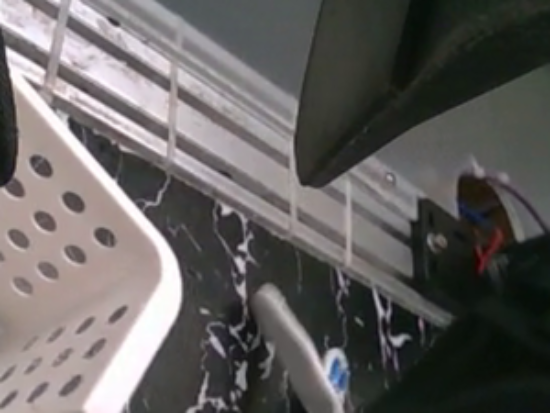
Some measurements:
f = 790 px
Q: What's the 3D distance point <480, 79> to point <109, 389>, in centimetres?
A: 14.5
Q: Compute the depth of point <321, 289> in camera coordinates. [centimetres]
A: 44.7
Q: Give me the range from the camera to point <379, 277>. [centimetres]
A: 49.7
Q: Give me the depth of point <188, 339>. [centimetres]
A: 35.5
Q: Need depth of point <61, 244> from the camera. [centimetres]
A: 25.0
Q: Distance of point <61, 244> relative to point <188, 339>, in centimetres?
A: 11.9
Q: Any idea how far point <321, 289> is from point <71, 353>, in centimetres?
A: 23.2
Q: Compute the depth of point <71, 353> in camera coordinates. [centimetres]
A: 23.2
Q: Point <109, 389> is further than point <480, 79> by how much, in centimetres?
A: 11.1
